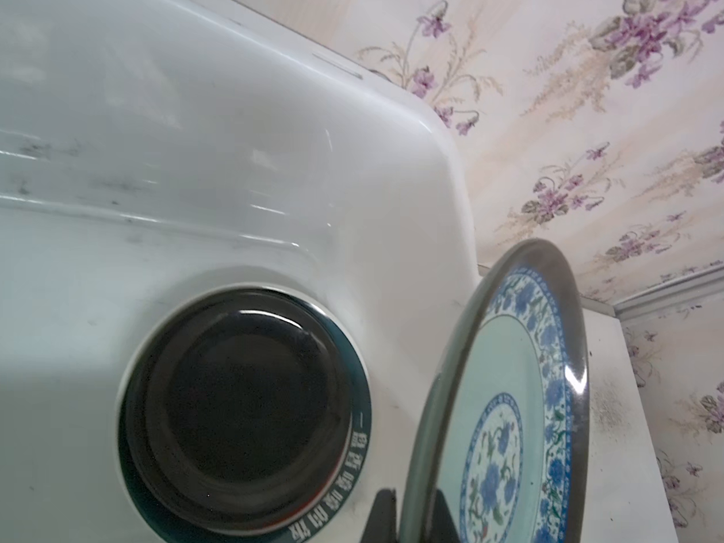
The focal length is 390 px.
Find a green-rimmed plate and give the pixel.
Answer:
[360,457]

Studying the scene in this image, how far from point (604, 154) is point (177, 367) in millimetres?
440

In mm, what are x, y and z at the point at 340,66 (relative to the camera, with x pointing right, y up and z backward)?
(-13, 128, -269)

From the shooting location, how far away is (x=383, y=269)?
1.149 feet

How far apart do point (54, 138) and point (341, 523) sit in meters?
0.321

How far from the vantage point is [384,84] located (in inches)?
11.40

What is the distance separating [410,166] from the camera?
12.72 inches

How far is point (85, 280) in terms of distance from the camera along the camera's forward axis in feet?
0.921

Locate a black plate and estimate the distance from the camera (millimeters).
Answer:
(236, 410), 281 millimeters

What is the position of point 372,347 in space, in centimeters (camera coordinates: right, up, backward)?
(1.1, -6.5, -35.3)

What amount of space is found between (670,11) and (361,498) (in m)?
0.432

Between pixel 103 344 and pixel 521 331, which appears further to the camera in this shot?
pixel 103 344

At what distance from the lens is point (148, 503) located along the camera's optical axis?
0.235 metres

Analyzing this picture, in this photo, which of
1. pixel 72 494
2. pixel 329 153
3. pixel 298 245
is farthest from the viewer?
pixel 298 245

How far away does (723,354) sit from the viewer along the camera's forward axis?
1.990 feet

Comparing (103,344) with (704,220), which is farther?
(704,220)

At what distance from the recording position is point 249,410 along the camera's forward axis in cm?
28.6

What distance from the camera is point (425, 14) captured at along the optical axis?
0.915 feet

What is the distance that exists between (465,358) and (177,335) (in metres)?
0.236
